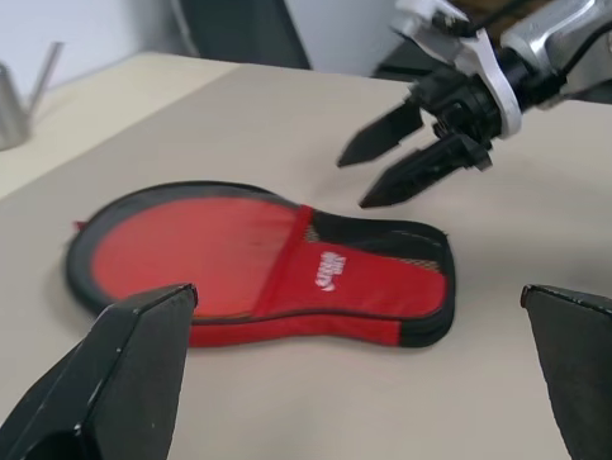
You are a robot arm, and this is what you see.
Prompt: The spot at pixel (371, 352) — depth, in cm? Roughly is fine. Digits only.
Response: 30

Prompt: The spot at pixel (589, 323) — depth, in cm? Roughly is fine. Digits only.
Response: 8

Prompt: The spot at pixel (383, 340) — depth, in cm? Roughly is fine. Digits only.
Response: 30

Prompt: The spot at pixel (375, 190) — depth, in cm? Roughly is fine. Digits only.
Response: 37

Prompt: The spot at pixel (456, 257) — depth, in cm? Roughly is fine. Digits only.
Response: 38

